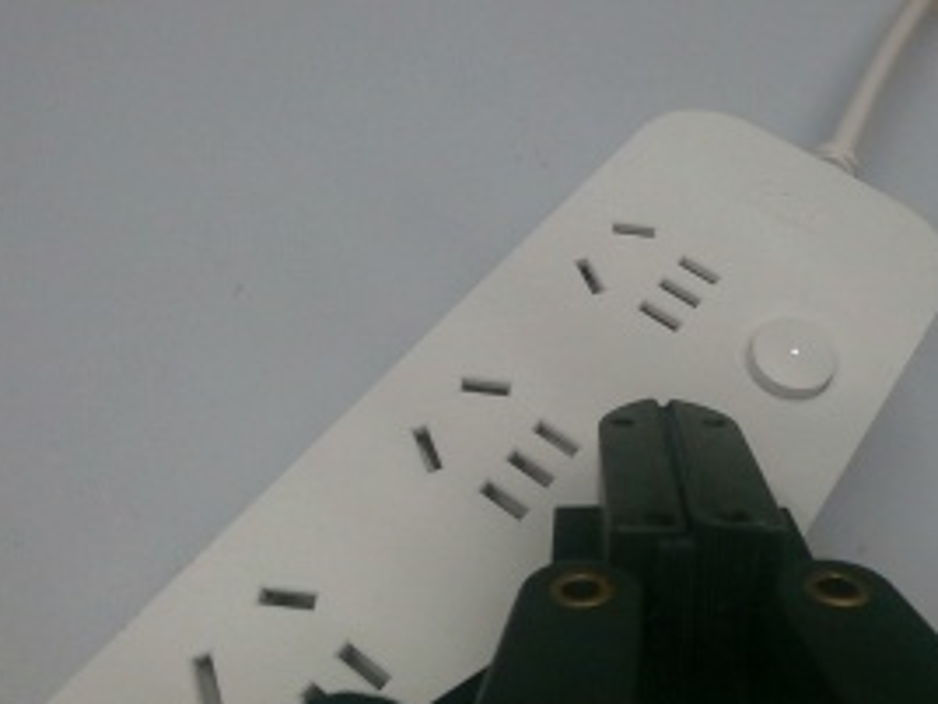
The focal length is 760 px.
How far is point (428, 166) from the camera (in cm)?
18.5
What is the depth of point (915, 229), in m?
0.142
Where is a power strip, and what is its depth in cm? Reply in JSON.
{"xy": [722, 285], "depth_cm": 13.2}
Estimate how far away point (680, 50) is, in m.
0.213
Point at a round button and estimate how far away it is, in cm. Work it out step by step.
Location: (792, 352)
Endpoints: (747, 359), (834, 359)
Apparent size = 834 − 747 = 87 px
Real size ≈ 1.5 cm
Distance from the camera = focal length × real size ÷ apparent size = 760 × 1.5 ÷ 87 = 13.1 cm
